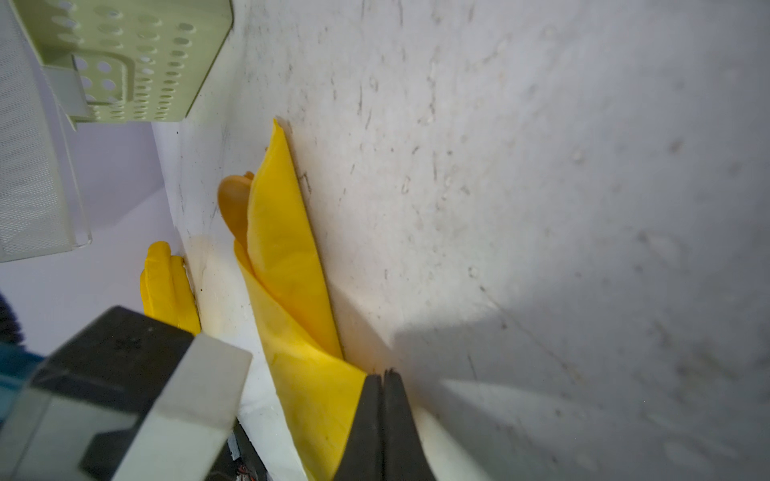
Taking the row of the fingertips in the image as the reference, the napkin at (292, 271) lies above it.
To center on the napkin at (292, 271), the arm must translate left.
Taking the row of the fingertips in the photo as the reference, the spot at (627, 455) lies below it.
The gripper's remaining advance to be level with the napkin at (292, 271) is 3.9 cm.
